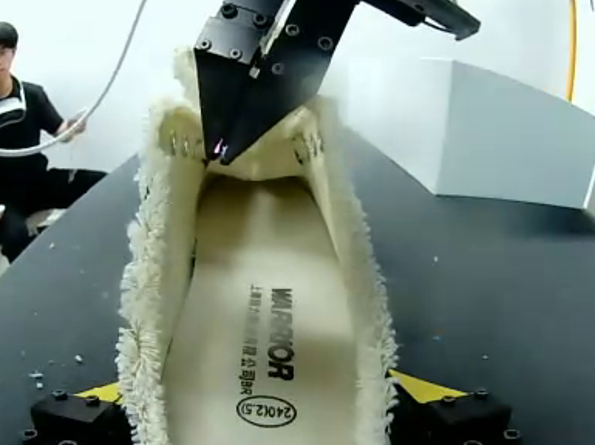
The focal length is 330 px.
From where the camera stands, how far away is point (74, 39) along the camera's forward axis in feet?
3.79

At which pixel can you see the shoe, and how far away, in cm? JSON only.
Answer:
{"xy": [150, 346], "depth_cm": 7.8}

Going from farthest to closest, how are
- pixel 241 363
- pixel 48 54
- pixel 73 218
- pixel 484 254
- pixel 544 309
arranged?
pixel 48 54 > pixel 73 218 > pixel 484 254 > pixel 544 309 > pixel 241 363

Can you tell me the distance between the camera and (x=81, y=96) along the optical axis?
51.13 inches

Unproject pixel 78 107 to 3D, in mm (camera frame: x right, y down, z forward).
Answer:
(-1090, -629, 1321)

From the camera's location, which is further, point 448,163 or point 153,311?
point 448,163

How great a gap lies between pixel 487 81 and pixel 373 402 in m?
0.32

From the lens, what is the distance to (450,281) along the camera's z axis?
0.19 meters

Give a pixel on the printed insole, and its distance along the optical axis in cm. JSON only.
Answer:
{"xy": [255, 346], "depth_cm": 11.0}

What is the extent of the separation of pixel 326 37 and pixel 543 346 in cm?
18.6

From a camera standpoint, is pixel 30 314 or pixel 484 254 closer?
pixel 30 314

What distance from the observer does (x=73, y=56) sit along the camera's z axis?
1.20m

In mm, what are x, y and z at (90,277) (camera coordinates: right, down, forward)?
(-132, 32, 177)

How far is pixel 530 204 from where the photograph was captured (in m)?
0.33

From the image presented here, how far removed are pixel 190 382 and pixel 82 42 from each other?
5.795ft

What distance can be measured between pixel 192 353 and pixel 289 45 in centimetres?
11.4

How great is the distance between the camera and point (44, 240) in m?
0.22

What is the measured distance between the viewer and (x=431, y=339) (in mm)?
145

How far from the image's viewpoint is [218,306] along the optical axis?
126 millimetres
